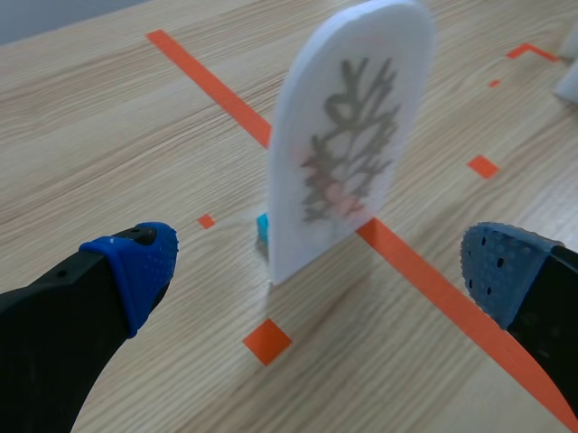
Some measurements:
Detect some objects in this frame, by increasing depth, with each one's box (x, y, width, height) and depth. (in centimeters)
- white translucent plastic panel: [267, 0, 167, 284]; 13.8 cm
- small turquoise block: [256, 213, 12, 32]; 23.6 cm

